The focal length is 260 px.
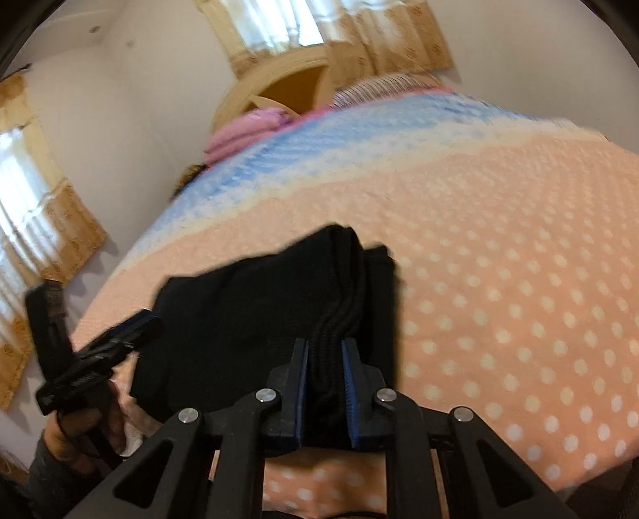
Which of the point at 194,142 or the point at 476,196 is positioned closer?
the point at 476,196

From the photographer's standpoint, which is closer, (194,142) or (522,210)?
(522,210)

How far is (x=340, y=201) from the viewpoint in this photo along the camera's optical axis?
35.9 centimetres

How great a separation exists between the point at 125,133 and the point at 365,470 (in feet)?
8.769

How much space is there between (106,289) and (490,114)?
51.83 inches

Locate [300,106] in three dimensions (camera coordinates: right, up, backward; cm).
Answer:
(-14.4, 113.2, -163.6)

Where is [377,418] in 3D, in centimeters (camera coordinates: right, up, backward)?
(1.8, -4.8, -6.6)

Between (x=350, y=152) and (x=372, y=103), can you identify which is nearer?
(x=350, y=152)

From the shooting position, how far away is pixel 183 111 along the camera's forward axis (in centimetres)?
172.4

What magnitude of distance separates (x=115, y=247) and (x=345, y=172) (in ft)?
6.260

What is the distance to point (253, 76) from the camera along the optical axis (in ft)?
4.908

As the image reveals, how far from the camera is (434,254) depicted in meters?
0.193

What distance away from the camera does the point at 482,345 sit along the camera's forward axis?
0.127 metres

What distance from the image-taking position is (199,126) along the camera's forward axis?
181.3 centimetres

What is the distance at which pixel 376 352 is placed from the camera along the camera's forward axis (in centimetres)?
14.8

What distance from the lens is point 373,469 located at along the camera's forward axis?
114 mm

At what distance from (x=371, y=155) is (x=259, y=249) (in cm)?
31.1
